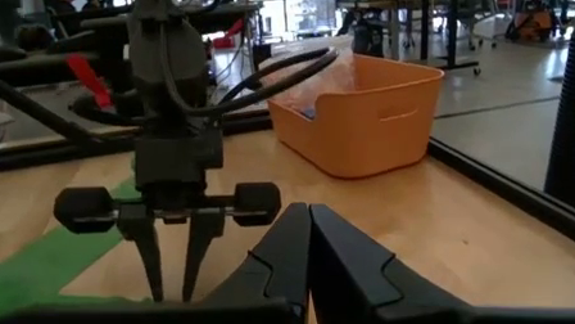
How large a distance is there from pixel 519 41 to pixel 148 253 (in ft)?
20.670

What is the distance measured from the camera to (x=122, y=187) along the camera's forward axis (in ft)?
1.898

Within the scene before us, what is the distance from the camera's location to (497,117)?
325.3 centimetres

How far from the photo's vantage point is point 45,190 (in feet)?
1.909

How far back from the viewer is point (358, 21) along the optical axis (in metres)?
4.841

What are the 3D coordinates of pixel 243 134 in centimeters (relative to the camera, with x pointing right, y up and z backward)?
(-8.1, 5.0, -74.8)

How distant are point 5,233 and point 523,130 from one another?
318.6cm

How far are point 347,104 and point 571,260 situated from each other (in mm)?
263

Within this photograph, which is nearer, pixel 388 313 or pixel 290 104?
pixel 388 313

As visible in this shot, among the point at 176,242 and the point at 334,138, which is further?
the point at 334,138

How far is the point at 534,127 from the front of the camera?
300.2 centimetres

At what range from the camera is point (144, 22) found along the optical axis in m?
0.321

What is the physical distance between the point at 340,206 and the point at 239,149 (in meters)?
0.249

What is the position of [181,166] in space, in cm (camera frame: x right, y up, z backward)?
(-8.2, -0.3, -31.7)

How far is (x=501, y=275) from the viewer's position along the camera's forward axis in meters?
0.362

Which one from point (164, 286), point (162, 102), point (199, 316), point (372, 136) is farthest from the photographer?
point (372, 136)

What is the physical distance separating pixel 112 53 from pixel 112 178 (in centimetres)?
57.5

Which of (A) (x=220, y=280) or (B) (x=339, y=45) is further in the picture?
(B) (x=339, y=45)

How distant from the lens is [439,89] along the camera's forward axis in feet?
1.774

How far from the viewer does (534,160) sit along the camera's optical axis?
252.4 centimetres

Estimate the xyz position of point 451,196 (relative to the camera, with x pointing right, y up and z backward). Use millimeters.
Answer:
(188, -39, -493)

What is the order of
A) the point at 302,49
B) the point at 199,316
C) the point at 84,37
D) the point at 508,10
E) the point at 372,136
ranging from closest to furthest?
the point at 199,316 < the point at 372,136 < the point at 302,49 < the point at 84,37 < the point at 508,10

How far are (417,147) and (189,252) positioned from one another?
349mm
